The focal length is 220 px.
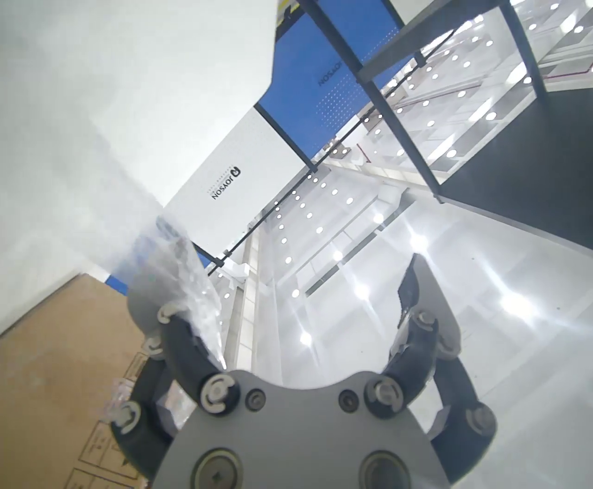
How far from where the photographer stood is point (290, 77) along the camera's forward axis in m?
1.847

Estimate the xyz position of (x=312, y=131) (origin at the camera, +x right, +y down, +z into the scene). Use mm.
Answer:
(98, -1084, 2100)

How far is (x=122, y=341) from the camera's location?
212 mm

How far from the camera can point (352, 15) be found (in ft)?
5.438

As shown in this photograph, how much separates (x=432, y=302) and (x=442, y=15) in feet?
0.994

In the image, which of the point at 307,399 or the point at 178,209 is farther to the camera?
the point at 178,209

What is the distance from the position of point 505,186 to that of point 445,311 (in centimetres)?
50.6

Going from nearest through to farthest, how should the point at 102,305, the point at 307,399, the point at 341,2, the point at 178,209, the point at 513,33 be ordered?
the point at 307,399, the point at 102,305, the point at 513,33, the point at 341,2, the point at 178,209

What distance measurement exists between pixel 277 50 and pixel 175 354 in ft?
7.638

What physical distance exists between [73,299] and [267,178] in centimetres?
215.1

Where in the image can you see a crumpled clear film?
(179, 267)

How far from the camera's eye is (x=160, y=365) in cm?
8.2

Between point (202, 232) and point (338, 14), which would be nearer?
point (338, 14)

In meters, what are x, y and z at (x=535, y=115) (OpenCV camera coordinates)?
(0.543, -0.301, 0.459)

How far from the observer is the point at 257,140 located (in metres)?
2.064

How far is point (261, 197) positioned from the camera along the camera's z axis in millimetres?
2293

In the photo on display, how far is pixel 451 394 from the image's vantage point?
0.067 m

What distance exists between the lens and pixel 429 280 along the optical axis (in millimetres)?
90
